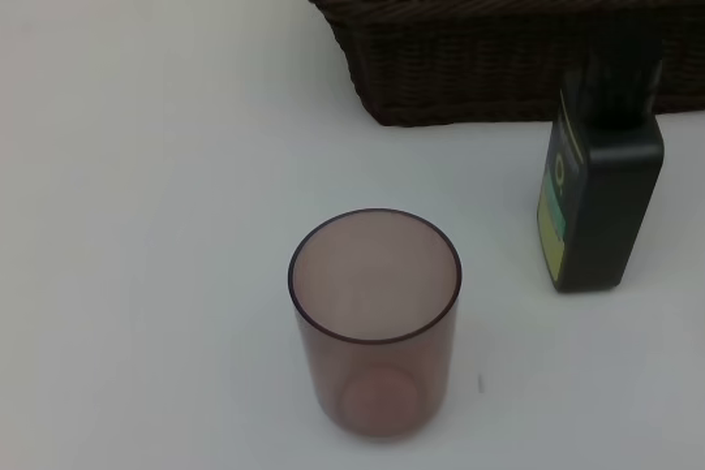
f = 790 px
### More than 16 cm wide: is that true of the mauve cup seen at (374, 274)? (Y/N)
N

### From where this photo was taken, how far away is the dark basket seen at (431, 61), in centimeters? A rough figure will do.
about 47 cm

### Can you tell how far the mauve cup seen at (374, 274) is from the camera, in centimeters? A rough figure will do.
about 36 cm

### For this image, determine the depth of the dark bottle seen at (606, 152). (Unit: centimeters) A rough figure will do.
about 36 cm

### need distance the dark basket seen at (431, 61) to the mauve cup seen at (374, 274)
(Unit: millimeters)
about 177 mm

